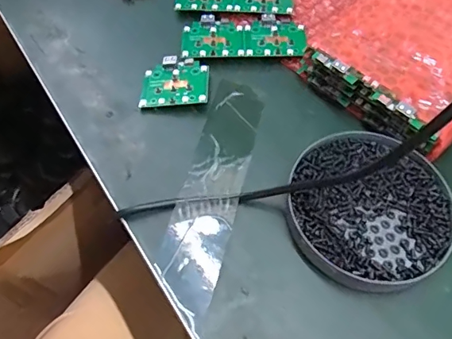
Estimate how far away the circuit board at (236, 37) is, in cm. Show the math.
Edges: (181, 41), (307, 39)
True span ≈ 12.0 cm
Span in pixels = √((307 − 181)² + (41 − 39)²) = 126 px
Focal length ≈ 460 px
Distance from the camera = focal length × true span ÷ span in pixels = 460 × 12.0 ÷ 126 = 43.8 cm
